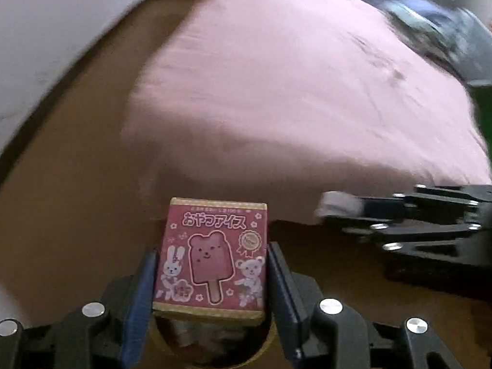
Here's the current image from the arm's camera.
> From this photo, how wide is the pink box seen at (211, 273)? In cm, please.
roughly 4.0 cm
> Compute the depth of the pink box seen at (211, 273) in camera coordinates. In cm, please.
roughly 10.6 cm
